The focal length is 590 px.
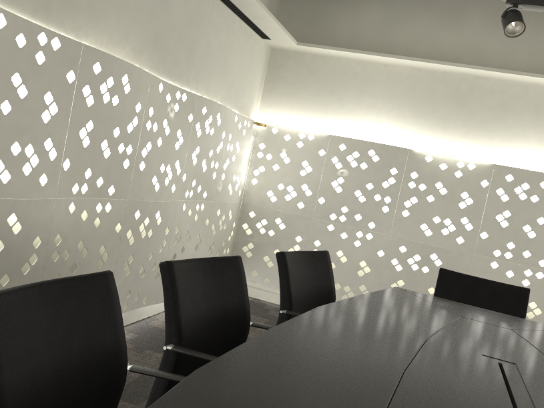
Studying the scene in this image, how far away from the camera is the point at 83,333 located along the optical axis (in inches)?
47.9

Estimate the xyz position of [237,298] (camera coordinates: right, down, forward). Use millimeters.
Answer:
(-110, 304, 1895)

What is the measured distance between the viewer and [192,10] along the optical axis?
11.1 ft

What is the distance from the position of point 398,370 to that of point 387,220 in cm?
310

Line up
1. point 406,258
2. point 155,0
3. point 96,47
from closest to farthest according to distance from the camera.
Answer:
point 96,47 < point 155,0 < point 406,258

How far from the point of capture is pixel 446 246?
14.1 ft

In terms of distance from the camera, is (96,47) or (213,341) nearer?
(213,341)

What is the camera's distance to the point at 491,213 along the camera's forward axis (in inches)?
166

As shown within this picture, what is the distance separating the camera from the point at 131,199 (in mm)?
3047

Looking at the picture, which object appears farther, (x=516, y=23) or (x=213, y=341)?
(x=516, y=23)

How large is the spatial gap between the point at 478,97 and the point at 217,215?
2101 mm

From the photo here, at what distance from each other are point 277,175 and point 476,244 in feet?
5.09

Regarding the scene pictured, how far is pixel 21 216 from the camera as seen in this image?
2.25 m

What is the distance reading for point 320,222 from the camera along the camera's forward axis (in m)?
4.57

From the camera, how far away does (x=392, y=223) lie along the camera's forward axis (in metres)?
4.41

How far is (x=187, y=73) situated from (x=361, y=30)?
5.66 feet

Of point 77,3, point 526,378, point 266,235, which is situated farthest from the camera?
point 266,235

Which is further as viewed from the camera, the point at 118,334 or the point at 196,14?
the point at 196,14

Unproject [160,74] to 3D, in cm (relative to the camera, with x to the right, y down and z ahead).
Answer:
(-60, -70, 320)

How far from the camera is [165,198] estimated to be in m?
3.38

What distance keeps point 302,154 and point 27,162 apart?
8.76 feet

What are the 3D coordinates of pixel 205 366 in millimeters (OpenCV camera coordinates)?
(-128, 315, 1141)

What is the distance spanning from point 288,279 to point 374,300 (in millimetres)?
328
